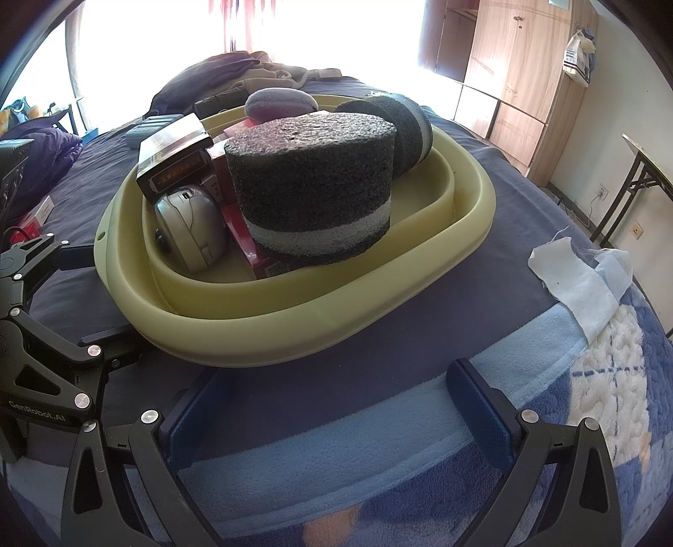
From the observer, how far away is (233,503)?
66 mm

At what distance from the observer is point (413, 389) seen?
9.8cm

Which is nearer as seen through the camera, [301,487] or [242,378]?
[301,487]

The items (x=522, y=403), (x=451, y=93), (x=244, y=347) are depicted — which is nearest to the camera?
(x=244, y=347)

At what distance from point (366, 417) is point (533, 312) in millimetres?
110

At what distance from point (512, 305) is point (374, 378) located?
3.51 inches

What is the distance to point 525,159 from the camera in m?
1.137

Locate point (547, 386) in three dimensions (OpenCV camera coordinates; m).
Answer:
(0.104, 0.049, 0.093)

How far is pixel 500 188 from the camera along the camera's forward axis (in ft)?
0.636

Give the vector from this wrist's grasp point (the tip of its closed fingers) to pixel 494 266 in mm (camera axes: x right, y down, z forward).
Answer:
(94, -49, 10)

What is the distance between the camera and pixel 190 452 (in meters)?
0.061

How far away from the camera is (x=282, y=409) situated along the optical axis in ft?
0.303

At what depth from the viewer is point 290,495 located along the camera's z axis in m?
0.071

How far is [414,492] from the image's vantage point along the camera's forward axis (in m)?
0.072

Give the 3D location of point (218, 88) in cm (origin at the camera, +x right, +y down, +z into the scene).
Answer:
(-19.3, -32.4, 30.5)

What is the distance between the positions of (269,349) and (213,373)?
36 mm

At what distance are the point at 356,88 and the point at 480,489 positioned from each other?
1.790ft

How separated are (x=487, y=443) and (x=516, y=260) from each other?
125mm

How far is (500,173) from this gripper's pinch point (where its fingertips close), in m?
0.238

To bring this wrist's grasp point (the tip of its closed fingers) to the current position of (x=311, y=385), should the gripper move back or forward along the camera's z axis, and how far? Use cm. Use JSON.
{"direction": "back", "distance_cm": 3.1}

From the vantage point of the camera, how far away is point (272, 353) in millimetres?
69

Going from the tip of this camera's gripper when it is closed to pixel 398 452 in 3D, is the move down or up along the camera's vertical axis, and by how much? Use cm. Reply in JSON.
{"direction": "down", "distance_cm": 2.5}

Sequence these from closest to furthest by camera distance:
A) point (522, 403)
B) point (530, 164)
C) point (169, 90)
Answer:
point (522, 403) < point (169, 90) < point (530, 164)

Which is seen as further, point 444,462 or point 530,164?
point 530,164

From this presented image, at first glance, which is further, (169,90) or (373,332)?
(169,90)

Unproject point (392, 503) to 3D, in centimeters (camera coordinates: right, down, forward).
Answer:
(2.0, 7.8, 7.0)

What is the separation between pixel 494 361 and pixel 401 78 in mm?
2245
